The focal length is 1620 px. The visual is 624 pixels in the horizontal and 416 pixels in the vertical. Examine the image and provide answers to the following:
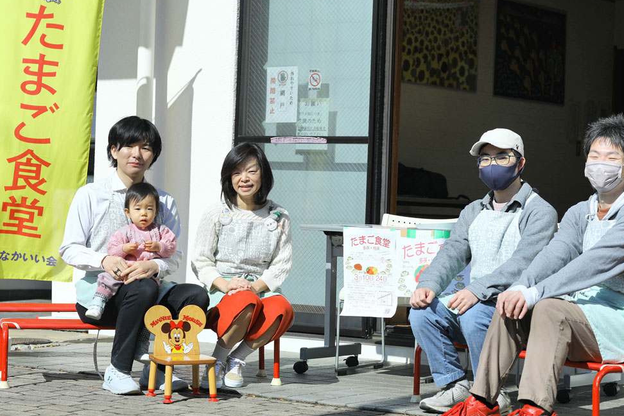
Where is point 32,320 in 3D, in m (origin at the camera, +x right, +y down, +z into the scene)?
(-1.41, 0.56, 8.12)

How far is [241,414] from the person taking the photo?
7.16 meters

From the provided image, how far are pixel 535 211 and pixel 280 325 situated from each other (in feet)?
5.33

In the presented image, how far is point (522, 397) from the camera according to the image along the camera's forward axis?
627 centimetres

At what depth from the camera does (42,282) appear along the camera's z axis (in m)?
15.9

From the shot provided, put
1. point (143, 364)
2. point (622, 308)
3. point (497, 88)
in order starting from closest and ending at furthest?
point (622, 308), point (143, 364), point (497, 88)

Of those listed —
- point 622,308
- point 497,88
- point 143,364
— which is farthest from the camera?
point 497,88

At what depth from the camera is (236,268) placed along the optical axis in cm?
841

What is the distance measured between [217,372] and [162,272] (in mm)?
635

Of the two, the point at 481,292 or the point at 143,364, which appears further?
the point at 143,364

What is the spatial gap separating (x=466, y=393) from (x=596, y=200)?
41.5 inches

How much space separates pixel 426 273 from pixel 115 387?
166 cm

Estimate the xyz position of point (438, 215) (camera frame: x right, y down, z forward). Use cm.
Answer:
(120, 7, 1540)

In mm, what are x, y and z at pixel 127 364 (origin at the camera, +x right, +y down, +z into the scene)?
(-893, 757, 7816)

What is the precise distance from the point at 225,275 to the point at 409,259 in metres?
1.03

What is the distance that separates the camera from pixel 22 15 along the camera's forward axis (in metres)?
9.57

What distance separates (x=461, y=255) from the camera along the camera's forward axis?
7.40m

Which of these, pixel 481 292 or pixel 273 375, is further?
pixel 273 375

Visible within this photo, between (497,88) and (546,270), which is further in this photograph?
(497,88)

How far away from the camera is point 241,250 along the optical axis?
8380 mm

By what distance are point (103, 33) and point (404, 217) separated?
358cm

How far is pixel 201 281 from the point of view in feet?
27.8

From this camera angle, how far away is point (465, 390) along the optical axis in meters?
7.19
